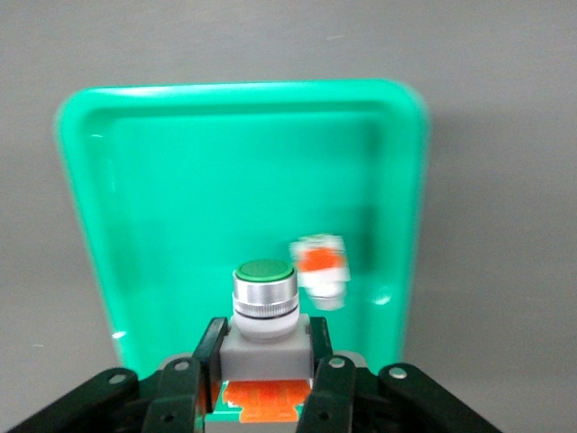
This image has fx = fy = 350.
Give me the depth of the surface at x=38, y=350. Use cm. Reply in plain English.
Relative to the camera, the surface at x=38, y=350 sits at a depth of 36.7 cm.

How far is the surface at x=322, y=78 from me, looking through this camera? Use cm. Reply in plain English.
Relative to the camera, the surface at x=322, y=78 sits at a depth of 25.9 cm.

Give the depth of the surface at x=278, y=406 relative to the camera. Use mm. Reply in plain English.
From the viewpoint of this photo, the surface at x=278, y=406 is 144 mm away.

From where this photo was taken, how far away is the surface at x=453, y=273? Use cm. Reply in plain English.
The z-distance from the camera to the surface at x=453, y=273 is 32.4 cm.

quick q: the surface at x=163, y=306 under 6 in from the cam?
No.

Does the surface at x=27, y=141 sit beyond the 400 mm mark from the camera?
No.

